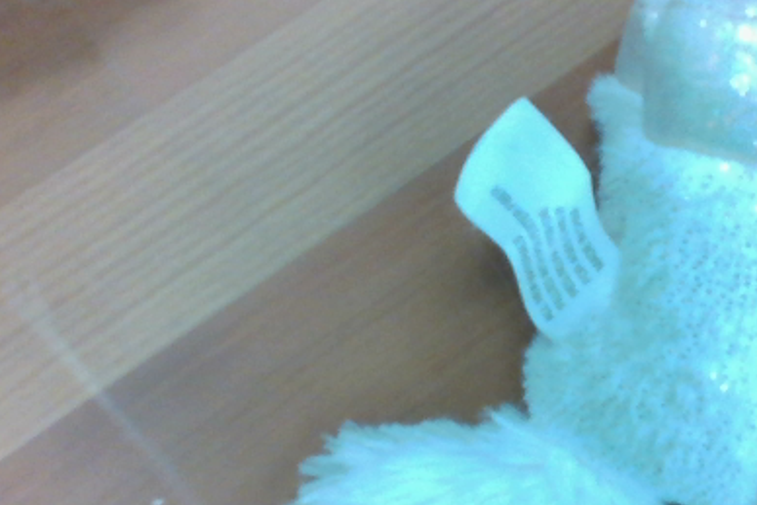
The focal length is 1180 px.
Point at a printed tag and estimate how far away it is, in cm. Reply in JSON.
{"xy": [539, 221], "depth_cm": 27.0}
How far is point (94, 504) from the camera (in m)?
0.295
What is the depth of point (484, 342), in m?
0.307
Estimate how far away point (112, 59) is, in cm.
30.0
